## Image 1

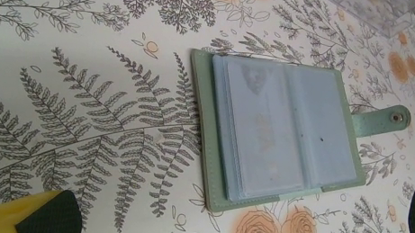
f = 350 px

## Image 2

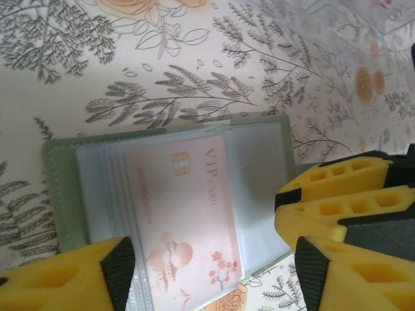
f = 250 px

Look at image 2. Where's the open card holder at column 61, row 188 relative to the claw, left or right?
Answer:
I'm going with left.
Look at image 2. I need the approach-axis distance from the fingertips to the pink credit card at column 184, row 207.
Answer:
3.9 centimeters or so.
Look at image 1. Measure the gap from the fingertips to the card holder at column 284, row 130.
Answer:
16.3 centimeters, roughly.
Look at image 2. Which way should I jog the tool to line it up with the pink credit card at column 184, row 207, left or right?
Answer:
The answer is left.
